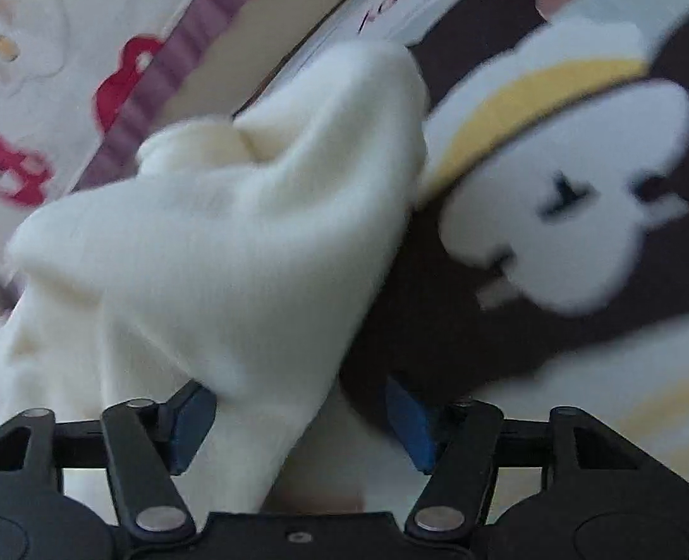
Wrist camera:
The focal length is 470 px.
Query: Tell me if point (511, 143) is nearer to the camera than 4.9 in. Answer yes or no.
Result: No.
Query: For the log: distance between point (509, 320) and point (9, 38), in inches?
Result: 24.9 in.
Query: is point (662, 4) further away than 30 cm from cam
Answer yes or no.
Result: No.
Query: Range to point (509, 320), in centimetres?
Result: 16.0 cm.
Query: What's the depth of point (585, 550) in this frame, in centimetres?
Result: 4.9 cm.
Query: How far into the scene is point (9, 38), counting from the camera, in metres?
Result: 0.431 m.
